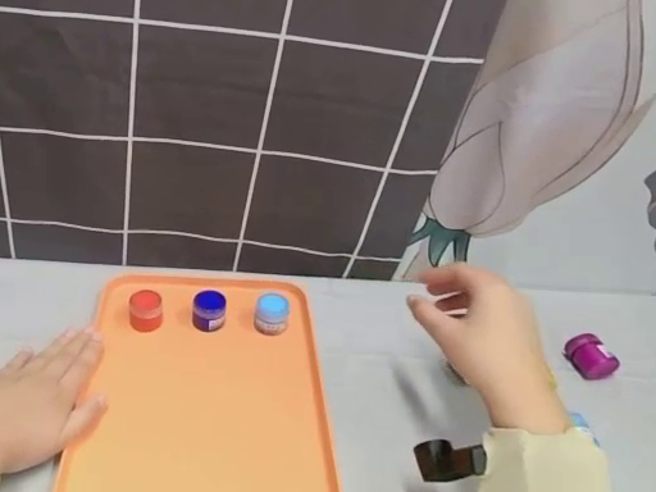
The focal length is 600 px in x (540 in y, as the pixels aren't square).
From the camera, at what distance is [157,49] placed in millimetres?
494

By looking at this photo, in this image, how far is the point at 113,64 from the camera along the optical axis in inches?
19.48

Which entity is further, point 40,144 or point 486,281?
point 40,144

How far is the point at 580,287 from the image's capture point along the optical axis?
753mm

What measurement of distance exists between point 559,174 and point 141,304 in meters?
0.44

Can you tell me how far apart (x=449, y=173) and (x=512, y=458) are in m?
0.34

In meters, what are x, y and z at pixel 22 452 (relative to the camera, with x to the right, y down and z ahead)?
(-0.221, 0.167, 0.420)

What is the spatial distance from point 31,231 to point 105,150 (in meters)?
0.14

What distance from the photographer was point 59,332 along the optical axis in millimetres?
536

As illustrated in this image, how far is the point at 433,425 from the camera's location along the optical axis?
57.4cm

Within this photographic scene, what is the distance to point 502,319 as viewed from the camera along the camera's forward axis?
0.45 metres

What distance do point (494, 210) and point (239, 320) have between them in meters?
0.29

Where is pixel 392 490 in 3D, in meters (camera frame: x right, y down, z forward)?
(0.046, 0.211, 0.510)

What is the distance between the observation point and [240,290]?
0.64m

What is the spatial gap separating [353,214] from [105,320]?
276mm

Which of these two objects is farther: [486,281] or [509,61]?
[509,61]

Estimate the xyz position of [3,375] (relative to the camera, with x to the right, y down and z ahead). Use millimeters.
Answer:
(-268, 121, 472)

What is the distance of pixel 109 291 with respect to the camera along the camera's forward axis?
0.60 metres

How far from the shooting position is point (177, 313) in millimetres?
615

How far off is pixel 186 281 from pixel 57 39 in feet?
1.01
